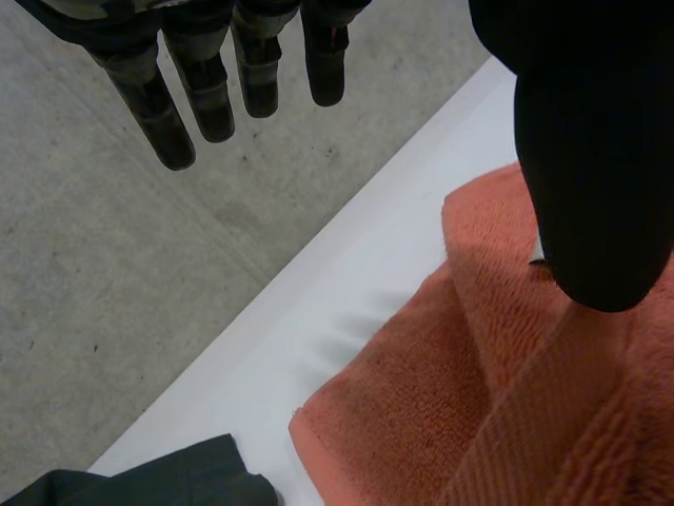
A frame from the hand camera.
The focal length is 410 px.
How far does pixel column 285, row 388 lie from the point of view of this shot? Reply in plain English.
Depth: 11.2 inches.
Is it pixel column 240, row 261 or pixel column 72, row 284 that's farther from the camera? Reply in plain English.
Looks like pixel column 240, row 261.
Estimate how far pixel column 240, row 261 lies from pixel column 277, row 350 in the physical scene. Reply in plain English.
Close to 10.1 inches.
